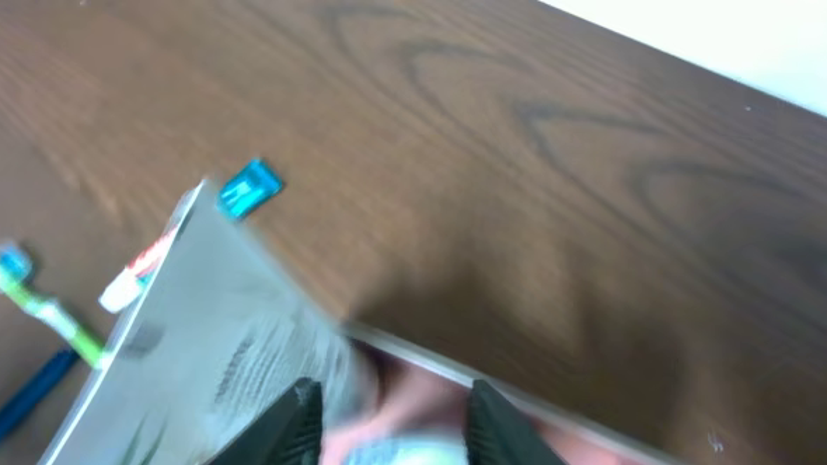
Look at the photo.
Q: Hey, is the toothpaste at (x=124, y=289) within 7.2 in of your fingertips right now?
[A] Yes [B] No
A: B
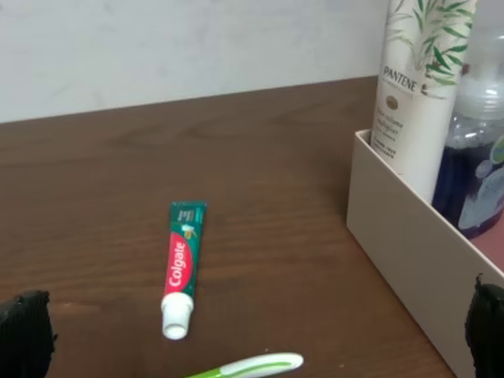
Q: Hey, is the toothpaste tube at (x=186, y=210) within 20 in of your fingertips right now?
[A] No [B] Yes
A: B
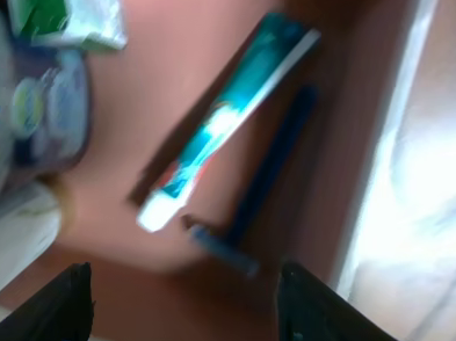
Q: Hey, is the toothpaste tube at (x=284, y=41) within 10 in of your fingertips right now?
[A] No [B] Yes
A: B
